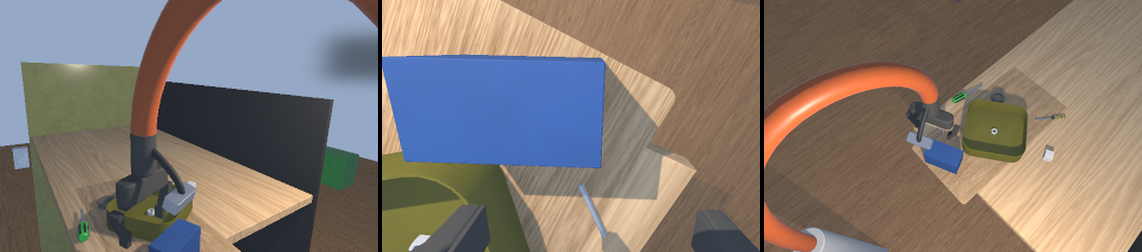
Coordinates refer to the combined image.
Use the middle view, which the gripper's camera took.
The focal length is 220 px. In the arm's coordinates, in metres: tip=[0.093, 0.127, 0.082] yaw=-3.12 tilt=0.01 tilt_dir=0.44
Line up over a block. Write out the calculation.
Block: pixel (497, 109)
Spot straight below the gripper: (592, 139)
Offset right in the image ≈ -0.050 m
Offset up in the image ≈ 0.047 m
Image right, in the arm's axes = (cos(yaw), sin(yaw)) = (cos(-3.12), sin(-3.12)) = (-1.000, -0.022)
Image up, in the arm's axes = (-sin(yaw), cos(yaw)) = (0.022, -1.000)
Move = offset right × image right + offset up × image up = -0.050 × (-1.000, -0.022) + 0.047 × (0.022, -1.000) = (0.051, -0.046) m
New position = tip + move = (0.093, 0.127) + (0.051, -0.046) = (0.144, 0.081) m
Distance to move = √(0.051² + (-0.046)²) = 0.069 m
Lined up before moving (within 0.02 m)? 0.069 ≥ 0.02, so no
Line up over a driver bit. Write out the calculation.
Driver bit: pixel (592, 210)
Spot straight below the gripper: (592, 139)
Offset right in the image ≈ 0.001 m
Offset up in the image ≈ -0.073 m
Image right, in the arm's axes = (cos(yaw), sin(yaw)) = (cos(-3.12), sin(-3.12)) = (-1.000, -0.022)
Image up, in the arm's axes = (-sin(yaw), cos(yaw)) = (0.022, -1.000)
Move = offset right × image right + offset up × image up = 0.001 × (-1.000, -0.022) + (-0.073) × (0.022, -1.000) = (-0.003, 0.073) m
New position = tip + move = (0.093, 0.127) + (-0.003, 0.073) = (0.090, 0.200) m
Distance to move = √((-0.003)² + 0.073²) = 0.073 m
Lined up before moving (within 0.02 m)? 0.073 ≥ 0.02, so no
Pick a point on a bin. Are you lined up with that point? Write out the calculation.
Bin: pixel (426, 208)
Spot straight below the gripper: (592, 139)
Offset right in the image ≈ -0.168 m
Offset up in the image ≈ -0.078 m
Image right, in the arm's axes = (cos(yaw), sin(yaw)) = (cos(-3.12), sin(-3.12)) = (-1.000, -0.022)
Image up, in the arm's axes = (-sin(yaw), cos(yaw)) = (0.022, -1.000)
Move = offset right × image right + offset up × image up = -0.168 × (-1.000, -0.022) + (-0.078) × (0.022, -1.000) = (0.166, 0.082) m
New position = tip + move = (0.093, 0.127) + (0.166, 0.082) = (0.259, 0.209) m
Distance to move = √(0.166² + 0.082²) = 0.185 m
Lined up (within 0.02 m)? 0.185 ≥ 0.02, so no
